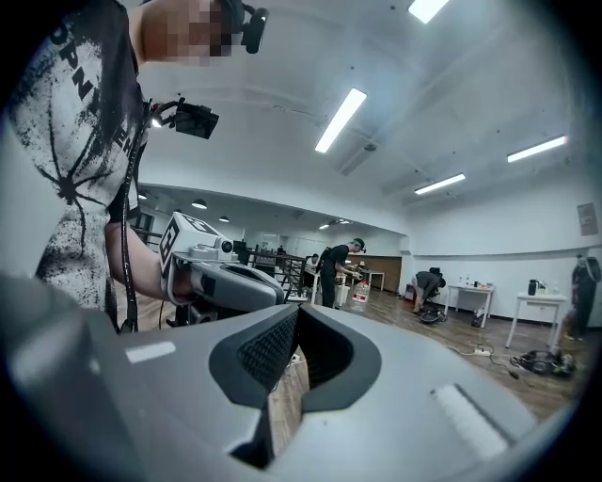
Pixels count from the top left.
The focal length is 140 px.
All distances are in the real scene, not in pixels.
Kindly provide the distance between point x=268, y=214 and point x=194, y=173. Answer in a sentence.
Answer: As the crow flies, point x=268, y=214 to point x=194, y=173 is 286cm.
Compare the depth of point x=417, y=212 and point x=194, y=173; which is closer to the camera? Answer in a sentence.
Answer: Comparing point x=417, y=212 with point x=194, y=173, the nearer to the camera is point x=194, y=173.
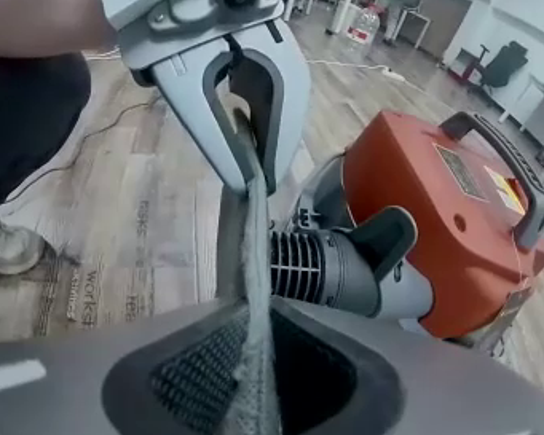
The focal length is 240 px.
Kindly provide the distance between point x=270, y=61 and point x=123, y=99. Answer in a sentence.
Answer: As the crow flies, point x=270, y=61 to point x=123, y=99 is 97cm.
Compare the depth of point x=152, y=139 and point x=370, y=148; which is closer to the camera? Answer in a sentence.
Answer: Comparing point x=152, y=139 with point x=370, y=148, the nearer to the camera is point x=370, y=148.
